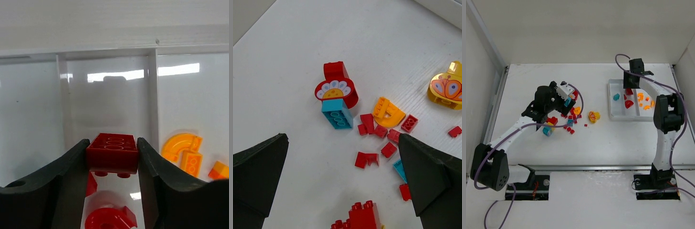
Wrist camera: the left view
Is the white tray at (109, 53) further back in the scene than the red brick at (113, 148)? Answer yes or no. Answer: Yes.
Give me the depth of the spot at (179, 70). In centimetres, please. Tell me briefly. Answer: Depth: 20.4 cm.
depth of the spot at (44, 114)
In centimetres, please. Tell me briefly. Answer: Estimated at 20.6 cm.
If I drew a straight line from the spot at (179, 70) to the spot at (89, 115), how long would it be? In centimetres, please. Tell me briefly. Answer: Roughly 9.8 cm.
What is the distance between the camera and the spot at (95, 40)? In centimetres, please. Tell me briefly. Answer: 20.1 cm or so.
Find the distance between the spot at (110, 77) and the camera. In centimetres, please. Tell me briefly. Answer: The camera is 20.3 cm from the spot at (110, 77).
